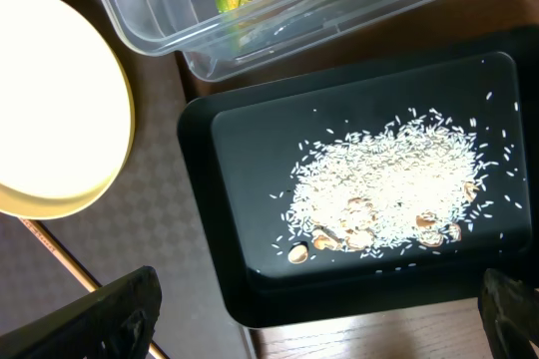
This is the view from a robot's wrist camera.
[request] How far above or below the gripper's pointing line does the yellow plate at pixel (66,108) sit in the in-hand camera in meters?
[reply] 0.012 m up
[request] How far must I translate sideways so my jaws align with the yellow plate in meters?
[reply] 0.215 m to the left
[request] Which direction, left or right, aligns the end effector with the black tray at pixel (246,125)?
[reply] left
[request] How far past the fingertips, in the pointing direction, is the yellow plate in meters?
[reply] 0.202 m
